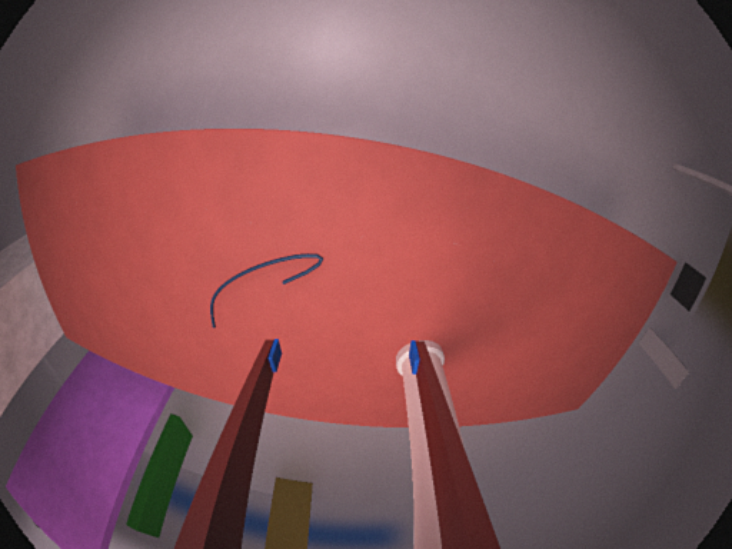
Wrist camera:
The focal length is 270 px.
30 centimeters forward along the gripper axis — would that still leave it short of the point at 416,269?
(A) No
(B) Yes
A

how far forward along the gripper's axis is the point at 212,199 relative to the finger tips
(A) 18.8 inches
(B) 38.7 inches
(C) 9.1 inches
C

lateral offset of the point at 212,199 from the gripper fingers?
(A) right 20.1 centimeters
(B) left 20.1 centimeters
B

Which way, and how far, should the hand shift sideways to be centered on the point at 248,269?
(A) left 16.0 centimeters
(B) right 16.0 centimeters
A

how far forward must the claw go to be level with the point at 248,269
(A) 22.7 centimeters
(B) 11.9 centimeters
A

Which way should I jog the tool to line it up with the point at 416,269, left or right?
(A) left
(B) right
B

